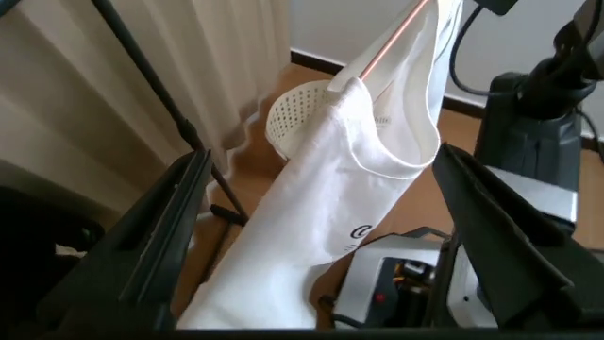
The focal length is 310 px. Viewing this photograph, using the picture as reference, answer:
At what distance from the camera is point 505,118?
51.7 cm

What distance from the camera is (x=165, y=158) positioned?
967 millimetres

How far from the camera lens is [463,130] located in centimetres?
152.8

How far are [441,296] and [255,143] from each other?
120.4 centimetres

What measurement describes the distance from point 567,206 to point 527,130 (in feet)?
0.435

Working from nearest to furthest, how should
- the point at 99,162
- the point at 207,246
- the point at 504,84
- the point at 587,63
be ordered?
the point at 587,63 < the point at 504,84 < the point at 99,162 < the point at 207,246

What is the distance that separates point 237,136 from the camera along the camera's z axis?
1419 mm

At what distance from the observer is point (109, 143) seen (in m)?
0.735

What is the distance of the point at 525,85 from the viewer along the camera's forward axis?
0.494m

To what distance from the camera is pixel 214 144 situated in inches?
49.12

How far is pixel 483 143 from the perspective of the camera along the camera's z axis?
0.513m

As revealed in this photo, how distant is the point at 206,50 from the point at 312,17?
71.9 centimetres

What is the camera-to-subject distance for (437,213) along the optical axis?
1347 mm

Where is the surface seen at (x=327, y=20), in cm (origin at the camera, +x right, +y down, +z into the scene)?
(13.2, -70.4, 142.6)

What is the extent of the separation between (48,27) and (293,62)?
135.3cm

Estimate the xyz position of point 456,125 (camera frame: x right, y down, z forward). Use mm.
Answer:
(801, -230, 1544)

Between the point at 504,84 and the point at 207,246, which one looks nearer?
the point at 504,84

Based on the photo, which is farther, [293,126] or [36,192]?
[293,126]

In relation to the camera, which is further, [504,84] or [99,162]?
[99,162]

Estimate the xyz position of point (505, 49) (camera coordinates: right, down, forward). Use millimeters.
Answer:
(850, -497, 1241)

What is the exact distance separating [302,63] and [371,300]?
1286 mm

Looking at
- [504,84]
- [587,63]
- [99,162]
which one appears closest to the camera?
[587,63]

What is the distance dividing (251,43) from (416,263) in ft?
3.497
